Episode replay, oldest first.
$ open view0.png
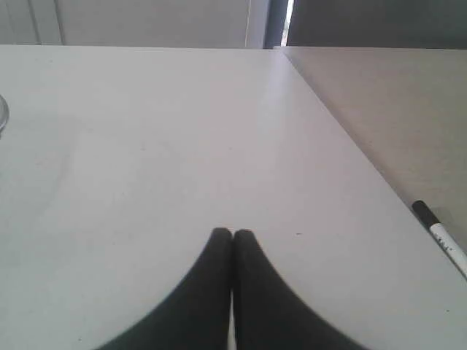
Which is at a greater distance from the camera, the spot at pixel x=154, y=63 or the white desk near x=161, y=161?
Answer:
spot at pixel x=154, y=63
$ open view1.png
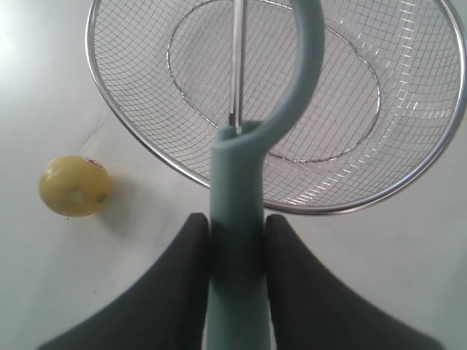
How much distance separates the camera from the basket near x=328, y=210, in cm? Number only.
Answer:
22.4
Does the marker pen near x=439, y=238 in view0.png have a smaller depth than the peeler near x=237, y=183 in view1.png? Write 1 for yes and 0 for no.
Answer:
0
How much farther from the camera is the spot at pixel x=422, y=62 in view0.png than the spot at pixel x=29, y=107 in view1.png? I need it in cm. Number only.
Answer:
33.0
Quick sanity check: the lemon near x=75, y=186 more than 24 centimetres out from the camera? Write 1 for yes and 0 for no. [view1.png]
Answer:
1
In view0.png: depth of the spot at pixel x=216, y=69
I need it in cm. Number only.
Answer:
61.7
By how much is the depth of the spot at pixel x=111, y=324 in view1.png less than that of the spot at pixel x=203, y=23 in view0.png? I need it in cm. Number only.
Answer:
96.4
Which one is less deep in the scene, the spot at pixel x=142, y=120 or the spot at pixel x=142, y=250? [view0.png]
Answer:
spot at pixel x=142, y=250
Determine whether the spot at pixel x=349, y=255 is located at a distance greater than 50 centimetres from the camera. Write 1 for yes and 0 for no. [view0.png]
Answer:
0
